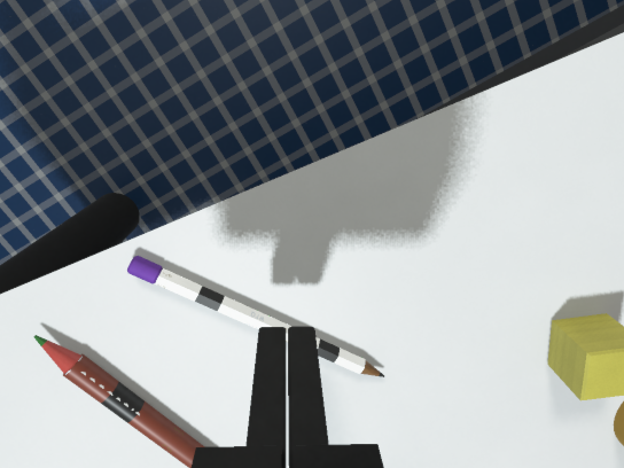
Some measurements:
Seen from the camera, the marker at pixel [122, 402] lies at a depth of 192 mm.
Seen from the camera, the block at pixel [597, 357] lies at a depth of 179 mm.
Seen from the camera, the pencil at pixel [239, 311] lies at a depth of 181 mm.
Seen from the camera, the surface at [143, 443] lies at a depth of 216 mm.
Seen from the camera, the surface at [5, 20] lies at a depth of 668 mm.
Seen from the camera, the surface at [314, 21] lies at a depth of 703 mm.
